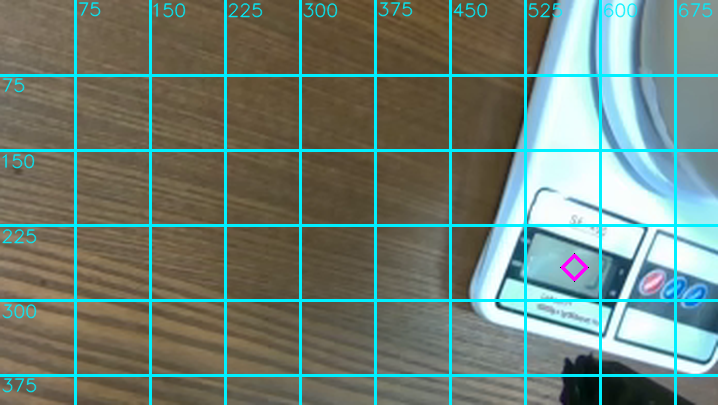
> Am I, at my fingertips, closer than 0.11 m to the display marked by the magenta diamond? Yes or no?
No
